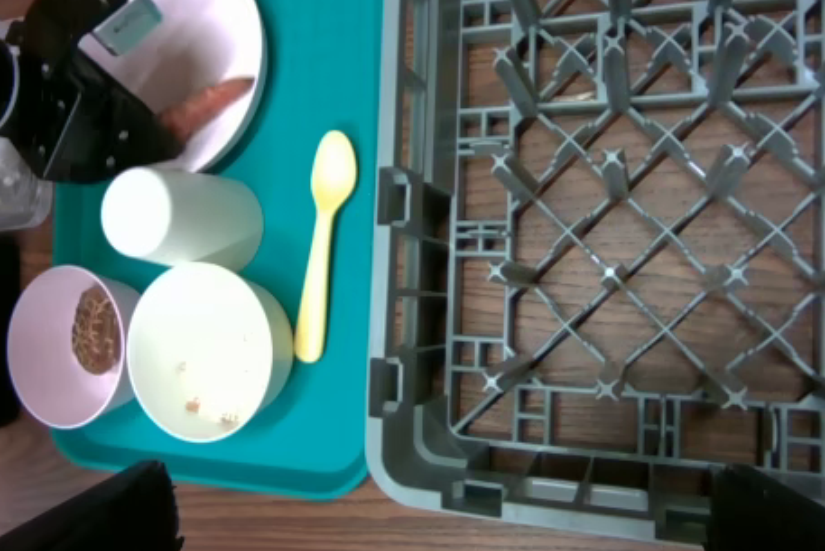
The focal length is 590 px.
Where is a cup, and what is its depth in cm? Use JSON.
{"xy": [179, 215], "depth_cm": 36.8}
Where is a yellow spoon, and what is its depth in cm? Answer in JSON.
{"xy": [334, 163], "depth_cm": 40.3}
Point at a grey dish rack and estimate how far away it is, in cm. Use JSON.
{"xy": [567, 56], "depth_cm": 34.6}
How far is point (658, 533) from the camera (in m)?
0.247
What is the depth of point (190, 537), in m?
0.445
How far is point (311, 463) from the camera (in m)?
0.412
